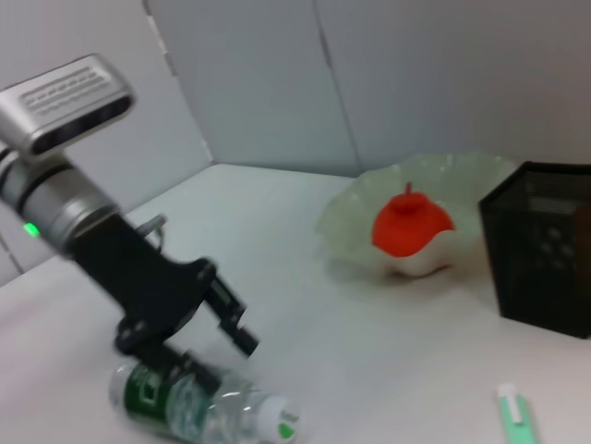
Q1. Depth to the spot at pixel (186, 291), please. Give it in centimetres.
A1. 39.6 centimetres

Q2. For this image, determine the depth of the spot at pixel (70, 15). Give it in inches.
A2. 35.8 inches

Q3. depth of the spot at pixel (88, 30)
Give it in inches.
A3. 36.7 inches

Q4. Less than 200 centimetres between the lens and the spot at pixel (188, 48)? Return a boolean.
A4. true

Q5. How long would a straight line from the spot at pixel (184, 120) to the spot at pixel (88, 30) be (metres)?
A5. 0.230 metres

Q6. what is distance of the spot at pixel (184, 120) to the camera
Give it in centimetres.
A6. 108.3 centimetres

